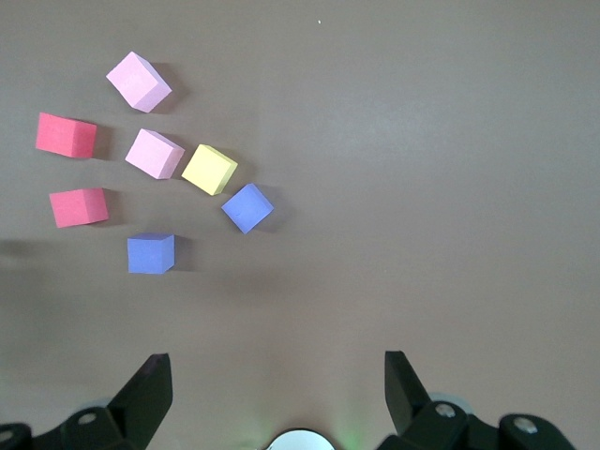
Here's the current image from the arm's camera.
Question: Estimate the distance between the camera and point (442, 48). I need it in cm. A rough figure will do.
Answer: 61 cm

Question: Quick one: depth of point (278, 215) in cm? A rough figure will do.
Answer: 67 cm

Question: Please report the distance between the lens and point (301, 35). I need it in cm. A rough figure will do.
Answer: 62 cm

